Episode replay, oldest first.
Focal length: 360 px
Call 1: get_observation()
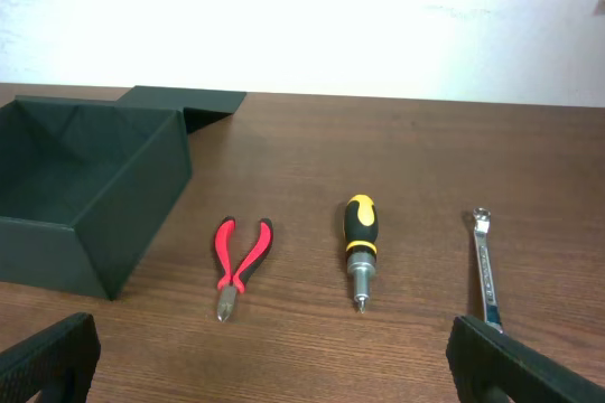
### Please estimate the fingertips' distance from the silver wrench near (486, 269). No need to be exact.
roughly 278 millimetres

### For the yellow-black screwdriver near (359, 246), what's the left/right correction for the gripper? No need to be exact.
right by 70 millimetres

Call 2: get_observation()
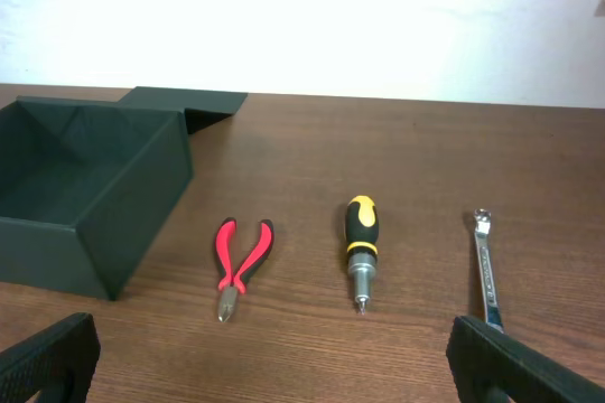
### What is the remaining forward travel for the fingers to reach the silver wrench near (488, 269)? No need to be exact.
roughly 183 millimetres

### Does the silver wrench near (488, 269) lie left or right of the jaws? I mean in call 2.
right

